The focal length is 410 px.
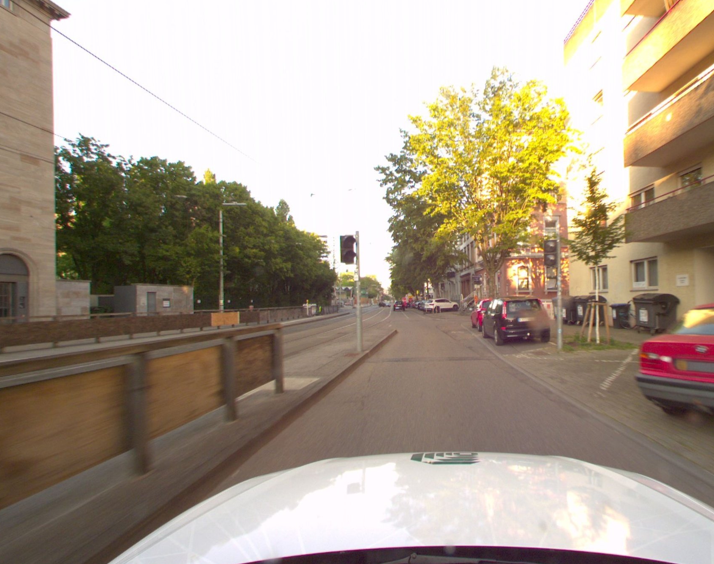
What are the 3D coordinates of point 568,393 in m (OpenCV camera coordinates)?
(3.30, 1.72, 5.82)

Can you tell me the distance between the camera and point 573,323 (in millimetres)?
19139

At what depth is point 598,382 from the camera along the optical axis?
6293mm

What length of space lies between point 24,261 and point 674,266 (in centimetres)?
3448

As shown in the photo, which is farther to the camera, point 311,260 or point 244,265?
point 311,260

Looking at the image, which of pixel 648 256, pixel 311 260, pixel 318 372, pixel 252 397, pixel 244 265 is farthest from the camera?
pixel 311 260

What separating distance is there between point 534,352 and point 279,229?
45970 mm

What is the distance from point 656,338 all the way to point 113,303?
40.1 metres

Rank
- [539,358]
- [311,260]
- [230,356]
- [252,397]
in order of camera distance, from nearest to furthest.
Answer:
[230,356], [252,397], [539,358], [311,260]

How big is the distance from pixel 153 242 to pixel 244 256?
932cm

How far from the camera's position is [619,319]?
1524 centimetres

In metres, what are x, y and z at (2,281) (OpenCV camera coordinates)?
(-19.63, 0.04, 28.00)

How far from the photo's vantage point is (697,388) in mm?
3472

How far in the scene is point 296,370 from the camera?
8436 millimetres

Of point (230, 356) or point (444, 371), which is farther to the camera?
point (444, 371)

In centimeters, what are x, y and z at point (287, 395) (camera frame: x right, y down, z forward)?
(-95, 165, 629)

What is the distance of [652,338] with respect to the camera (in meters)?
4.04

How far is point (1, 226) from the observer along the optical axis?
2789 cm

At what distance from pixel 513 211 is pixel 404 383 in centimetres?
1926

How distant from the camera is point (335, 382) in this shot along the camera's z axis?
7609 millimetres

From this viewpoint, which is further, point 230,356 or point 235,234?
point 235,234

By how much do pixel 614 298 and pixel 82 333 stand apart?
20674mm

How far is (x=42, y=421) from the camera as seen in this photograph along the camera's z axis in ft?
9.98
